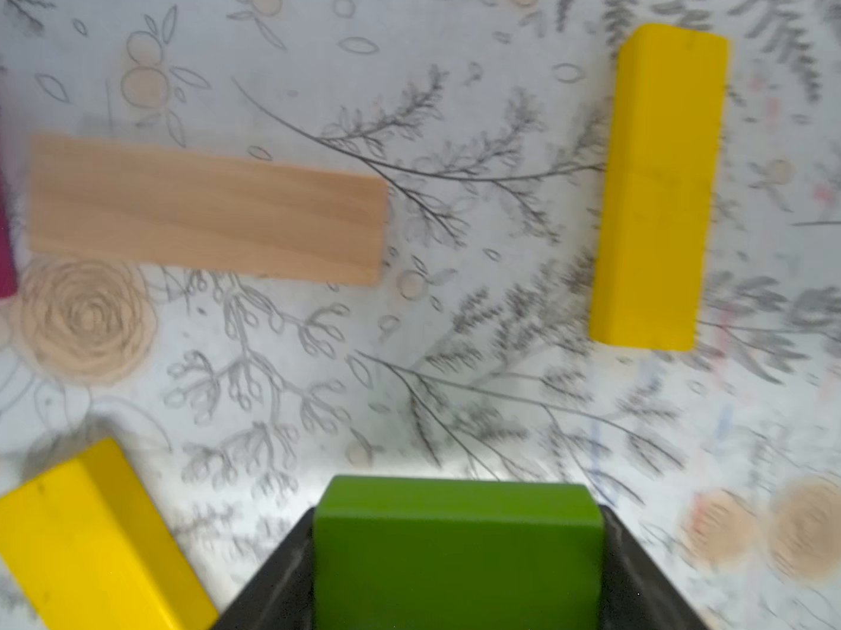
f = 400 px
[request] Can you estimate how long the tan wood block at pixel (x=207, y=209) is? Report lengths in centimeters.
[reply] about 9.1 centimeters
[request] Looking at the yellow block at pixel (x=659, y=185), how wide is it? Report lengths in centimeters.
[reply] about 3.2 centimeters
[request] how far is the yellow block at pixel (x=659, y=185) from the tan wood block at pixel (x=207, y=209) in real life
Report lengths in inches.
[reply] about 5.1 inches
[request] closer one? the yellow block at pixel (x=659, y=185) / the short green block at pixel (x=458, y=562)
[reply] the short green block
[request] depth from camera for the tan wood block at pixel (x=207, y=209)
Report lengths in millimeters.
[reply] about 107 millimeters
